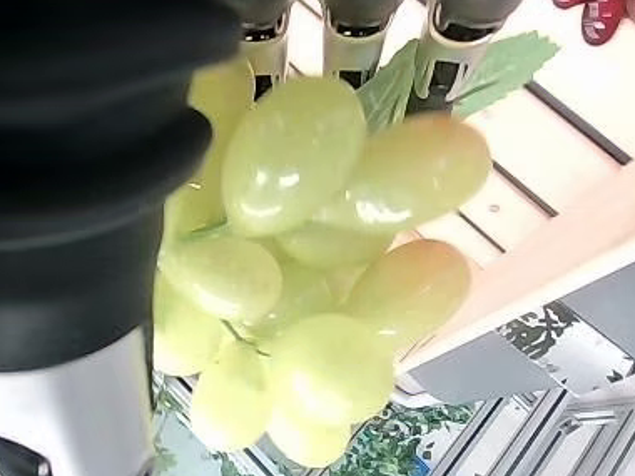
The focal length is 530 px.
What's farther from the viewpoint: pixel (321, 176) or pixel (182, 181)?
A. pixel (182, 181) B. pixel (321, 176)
B
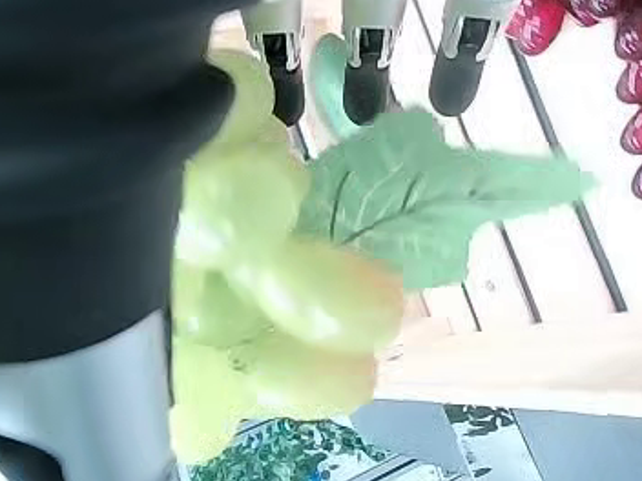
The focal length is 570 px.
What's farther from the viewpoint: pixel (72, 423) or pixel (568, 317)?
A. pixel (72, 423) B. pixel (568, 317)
B
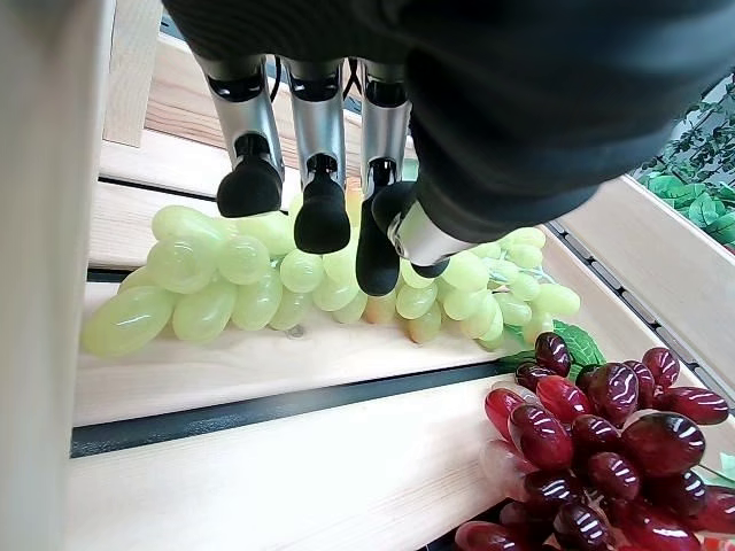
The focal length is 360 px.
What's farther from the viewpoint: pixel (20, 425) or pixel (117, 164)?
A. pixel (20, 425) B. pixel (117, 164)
B
